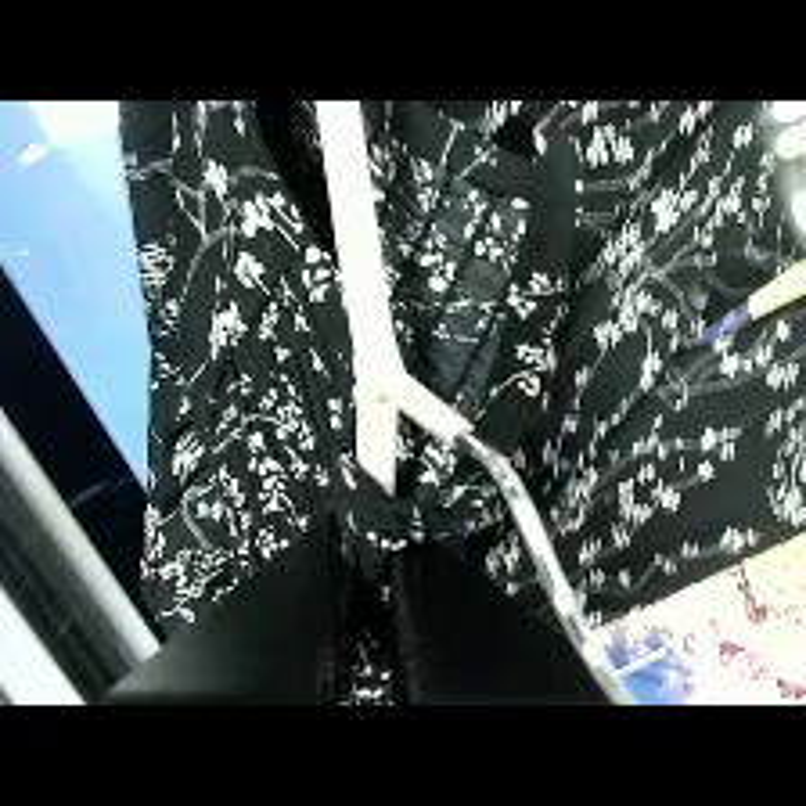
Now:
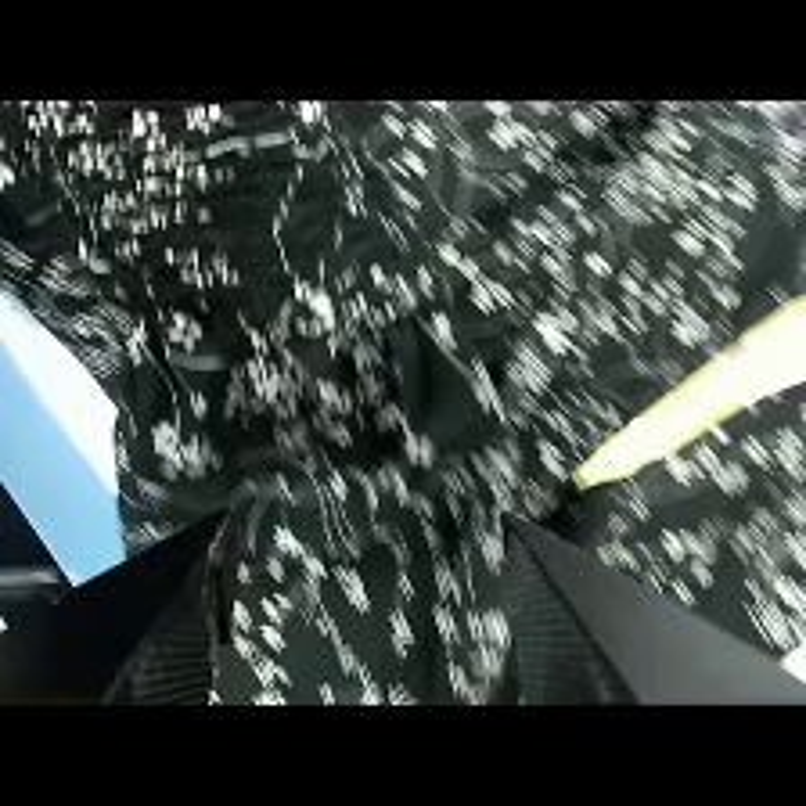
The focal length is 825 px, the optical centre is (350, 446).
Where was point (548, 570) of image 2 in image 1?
on the gripper
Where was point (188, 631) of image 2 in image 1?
on the gripper
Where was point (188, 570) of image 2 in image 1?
on the gripper
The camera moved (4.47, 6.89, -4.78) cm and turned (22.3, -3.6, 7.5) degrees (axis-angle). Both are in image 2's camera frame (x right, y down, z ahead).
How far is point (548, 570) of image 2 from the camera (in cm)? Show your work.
Same point in image 1: it moves with the camera, so can't triangulate
Depth by eye ≈ 13.2 cm
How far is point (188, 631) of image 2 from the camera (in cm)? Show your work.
Same point in image 1: it moves with the camera, so can't triangulate
Depth by eye ≈ 13.4 cm
